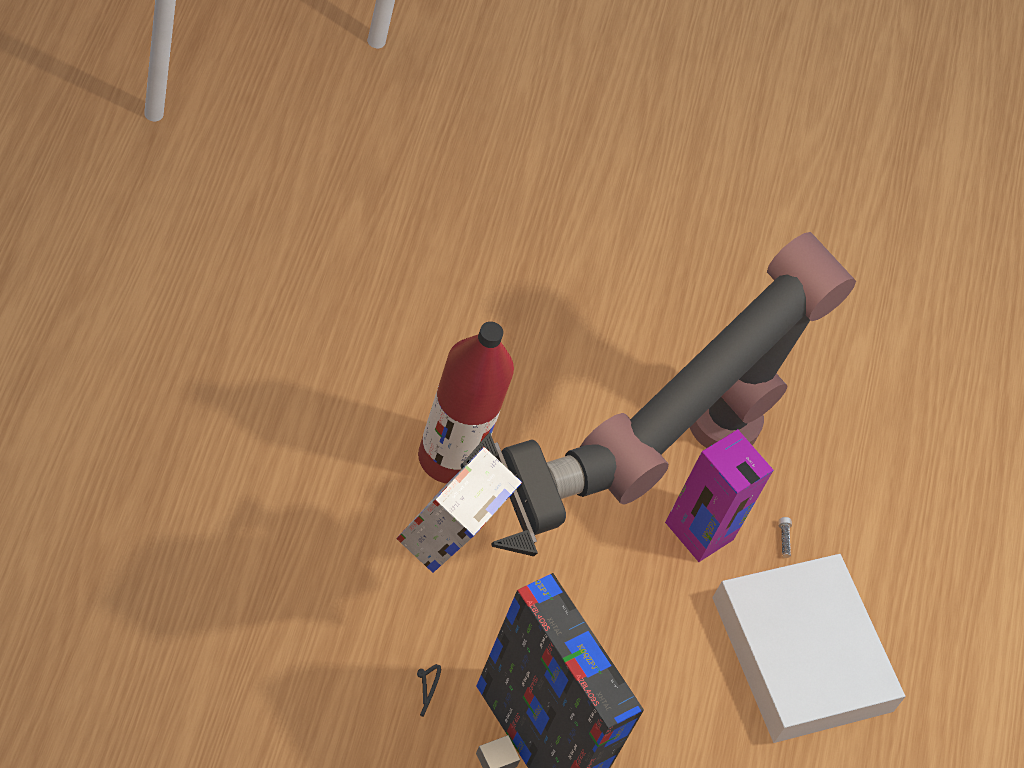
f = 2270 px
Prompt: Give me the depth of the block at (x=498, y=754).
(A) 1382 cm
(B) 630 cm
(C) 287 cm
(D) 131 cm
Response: C

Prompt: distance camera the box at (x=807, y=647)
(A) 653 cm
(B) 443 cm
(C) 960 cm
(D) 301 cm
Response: D

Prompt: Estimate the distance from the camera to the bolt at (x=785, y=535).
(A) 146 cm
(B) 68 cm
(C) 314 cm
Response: C

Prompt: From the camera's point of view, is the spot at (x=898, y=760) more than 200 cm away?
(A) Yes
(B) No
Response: A

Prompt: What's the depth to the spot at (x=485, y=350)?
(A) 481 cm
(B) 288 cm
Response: B

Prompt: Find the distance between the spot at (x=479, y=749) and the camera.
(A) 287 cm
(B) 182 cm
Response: A

